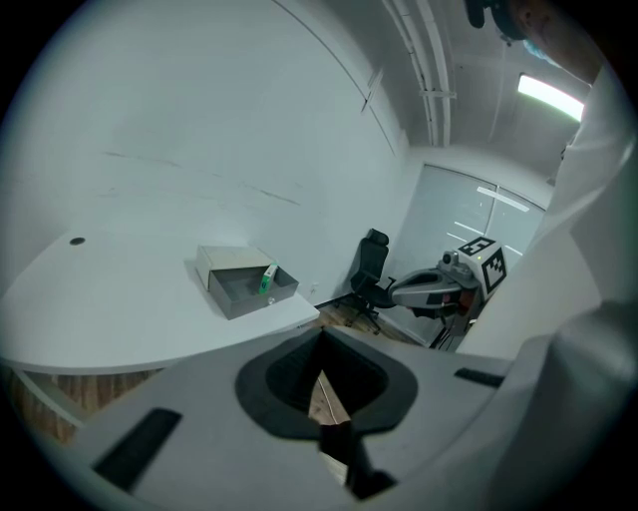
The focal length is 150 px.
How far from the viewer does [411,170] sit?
5.596 feet

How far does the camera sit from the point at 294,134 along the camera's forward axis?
662 mm

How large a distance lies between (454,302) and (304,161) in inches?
35.88

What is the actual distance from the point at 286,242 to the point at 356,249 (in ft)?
3.214

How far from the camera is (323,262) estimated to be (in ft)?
4.449

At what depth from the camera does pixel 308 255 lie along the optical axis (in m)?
1.171

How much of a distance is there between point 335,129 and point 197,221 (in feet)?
3.143

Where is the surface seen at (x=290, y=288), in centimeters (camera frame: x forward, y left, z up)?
(43.1, 8.6, -10.0)

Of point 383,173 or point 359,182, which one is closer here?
point 359,182

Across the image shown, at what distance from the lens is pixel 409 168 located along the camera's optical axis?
1718 millimetres

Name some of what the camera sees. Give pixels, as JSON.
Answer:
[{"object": "open box", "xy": [237, 295]}]

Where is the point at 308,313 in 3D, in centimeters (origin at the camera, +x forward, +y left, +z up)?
(40.9, 3.2, -16.7)

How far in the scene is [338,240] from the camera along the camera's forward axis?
1371 millimetres

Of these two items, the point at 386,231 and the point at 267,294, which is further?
the point at 386,231

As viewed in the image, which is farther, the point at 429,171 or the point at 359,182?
the point at 429,171

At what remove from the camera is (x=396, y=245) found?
1.904m

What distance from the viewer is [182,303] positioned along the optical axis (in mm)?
249

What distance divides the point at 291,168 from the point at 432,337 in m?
2.389
